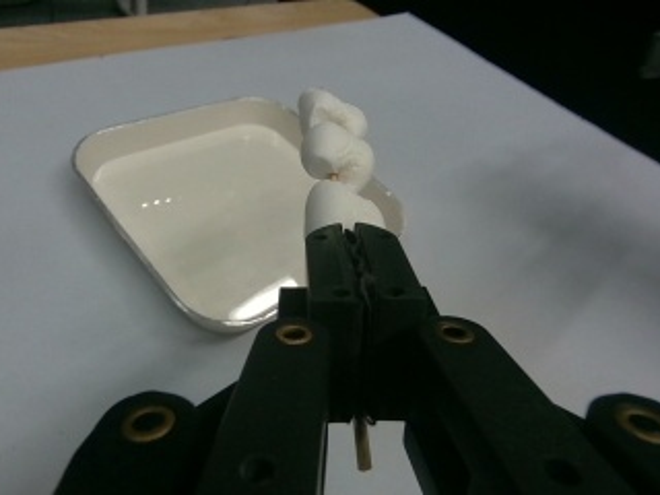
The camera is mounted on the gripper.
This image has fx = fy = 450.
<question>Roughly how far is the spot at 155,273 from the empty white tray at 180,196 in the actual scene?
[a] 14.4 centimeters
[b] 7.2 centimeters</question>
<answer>b</answer>
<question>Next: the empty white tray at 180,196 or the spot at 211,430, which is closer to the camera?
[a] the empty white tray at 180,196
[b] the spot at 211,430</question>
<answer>b</answer>
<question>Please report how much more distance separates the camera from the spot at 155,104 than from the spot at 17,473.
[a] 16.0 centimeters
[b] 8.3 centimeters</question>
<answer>a</answer>
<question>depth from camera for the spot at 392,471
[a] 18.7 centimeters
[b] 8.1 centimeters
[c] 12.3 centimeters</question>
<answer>a</answer>
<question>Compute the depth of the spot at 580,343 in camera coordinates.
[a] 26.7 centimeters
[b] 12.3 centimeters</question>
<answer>a</answer>
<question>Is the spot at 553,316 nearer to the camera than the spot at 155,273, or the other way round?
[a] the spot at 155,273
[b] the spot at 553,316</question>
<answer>a</answer>
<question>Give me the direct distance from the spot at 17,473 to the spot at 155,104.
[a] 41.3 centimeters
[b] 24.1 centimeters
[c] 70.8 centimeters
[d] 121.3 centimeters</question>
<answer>b</answer>
